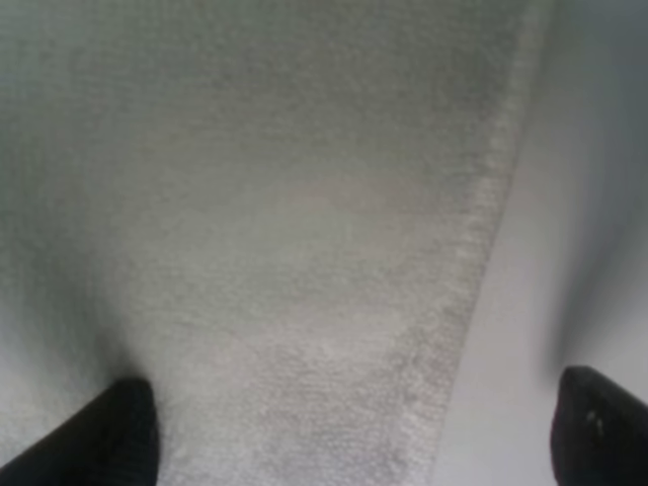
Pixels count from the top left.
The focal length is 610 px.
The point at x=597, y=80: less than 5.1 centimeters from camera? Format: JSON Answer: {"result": false}
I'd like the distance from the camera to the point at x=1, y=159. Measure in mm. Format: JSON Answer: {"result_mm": 96}
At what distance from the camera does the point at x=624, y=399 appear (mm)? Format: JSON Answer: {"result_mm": 104}
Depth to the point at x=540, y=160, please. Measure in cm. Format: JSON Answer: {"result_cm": 10.2}
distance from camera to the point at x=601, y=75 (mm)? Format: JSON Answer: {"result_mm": 98}
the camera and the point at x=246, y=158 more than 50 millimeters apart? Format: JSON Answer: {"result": true}
